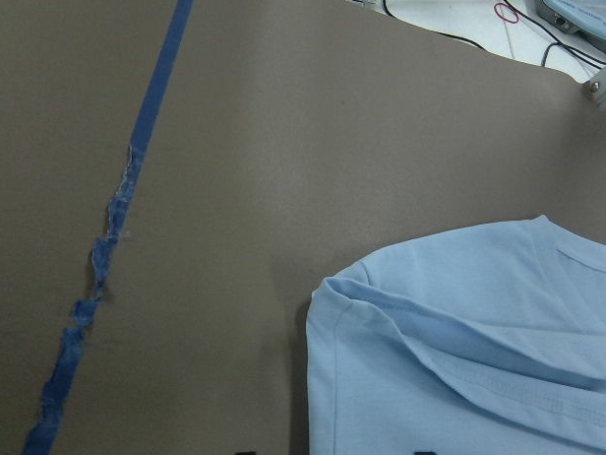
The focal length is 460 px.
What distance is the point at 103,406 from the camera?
0.19 m

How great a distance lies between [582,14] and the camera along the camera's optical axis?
694 millimetres

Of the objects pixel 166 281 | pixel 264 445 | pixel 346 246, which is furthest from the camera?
pixel 346 246

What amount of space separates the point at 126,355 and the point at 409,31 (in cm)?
33.7

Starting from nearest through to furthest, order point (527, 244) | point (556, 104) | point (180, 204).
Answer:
point (180, 204) < point (527, 244) < point (556, 104)

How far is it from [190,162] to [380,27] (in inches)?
8.54

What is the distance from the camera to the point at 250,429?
8.09 inches

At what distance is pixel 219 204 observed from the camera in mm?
254

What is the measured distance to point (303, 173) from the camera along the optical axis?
0.28m

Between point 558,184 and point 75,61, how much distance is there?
350 millimetres

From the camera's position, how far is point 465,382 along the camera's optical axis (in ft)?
0.82

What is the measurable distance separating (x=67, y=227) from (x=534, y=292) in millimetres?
277

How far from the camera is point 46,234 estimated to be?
21.7 cm

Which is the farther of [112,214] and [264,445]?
[112,214]

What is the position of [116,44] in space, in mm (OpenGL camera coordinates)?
(-116, 113, -284)

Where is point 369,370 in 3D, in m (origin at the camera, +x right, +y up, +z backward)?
(0.034, -0.074, -0.236)

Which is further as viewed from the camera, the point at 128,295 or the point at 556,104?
the point at 556,104

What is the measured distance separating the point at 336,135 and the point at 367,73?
0.07m

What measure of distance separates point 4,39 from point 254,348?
0.736ft

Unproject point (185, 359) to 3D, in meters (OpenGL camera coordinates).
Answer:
(-0.054, -0.061, -0.211)

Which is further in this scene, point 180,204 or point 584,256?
point 584,256

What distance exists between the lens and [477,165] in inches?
13.27

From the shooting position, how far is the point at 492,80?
39.4 centimetres
